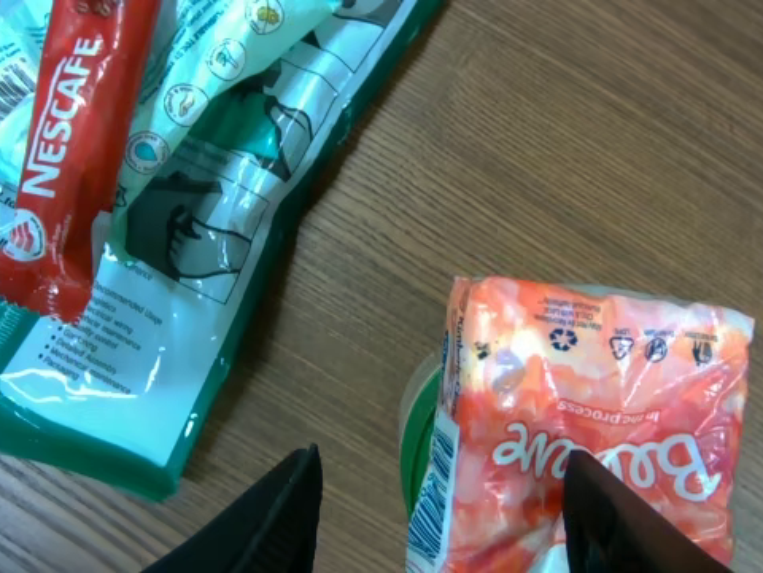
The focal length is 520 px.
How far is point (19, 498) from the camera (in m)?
0.18
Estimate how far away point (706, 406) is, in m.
0.09
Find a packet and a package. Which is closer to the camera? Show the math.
Packet: at (38, 272), depth: about 13.9 cm
Package: at (590, 368), depth: about 8.6 cm
Depths: 8.6 < 13.9
Closer: package
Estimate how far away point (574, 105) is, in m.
0.21
